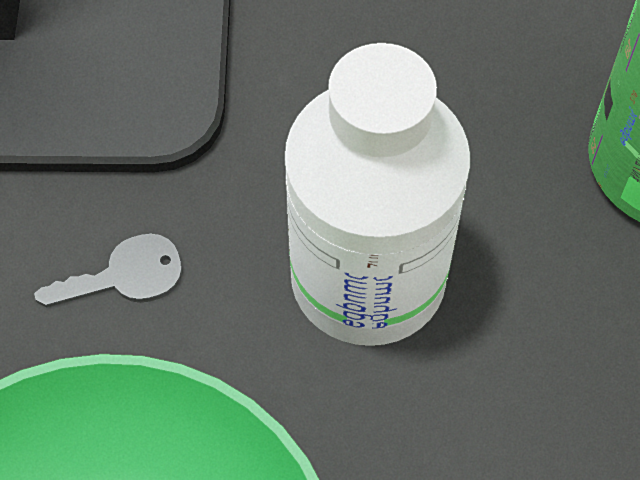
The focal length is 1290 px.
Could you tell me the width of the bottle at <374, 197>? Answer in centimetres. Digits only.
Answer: 5.5
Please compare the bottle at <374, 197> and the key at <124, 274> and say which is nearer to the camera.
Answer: bottle
